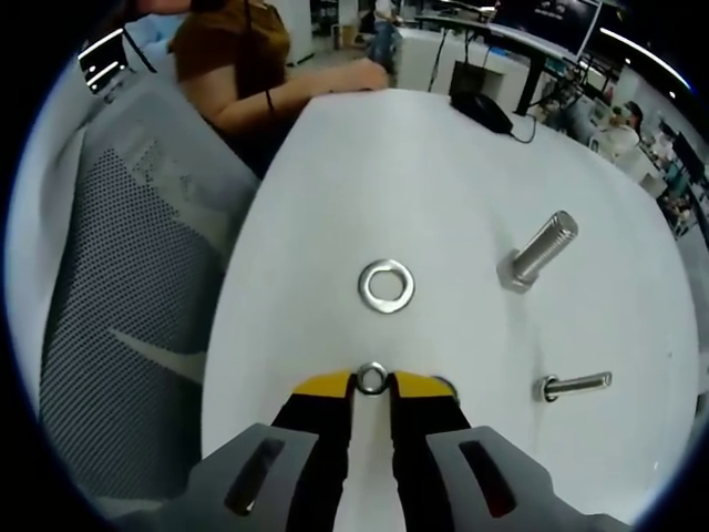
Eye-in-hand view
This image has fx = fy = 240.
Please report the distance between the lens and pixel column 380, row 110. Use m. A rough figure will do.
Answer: 0.27 m.
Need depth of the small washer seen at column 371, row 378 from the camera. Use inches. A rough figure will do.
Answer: It's roughly 5 in from the lens.
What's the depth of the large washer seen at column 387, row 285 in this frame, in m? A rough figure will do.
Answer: It's about 0.15 m away.
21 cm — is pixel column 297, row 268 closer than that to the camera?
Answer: yep
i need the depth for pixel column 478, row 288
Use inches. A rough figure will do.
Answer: Roughly 6 in.
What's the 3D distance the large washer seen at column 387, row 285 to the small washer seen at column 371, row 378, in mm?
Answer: approx 59 mm
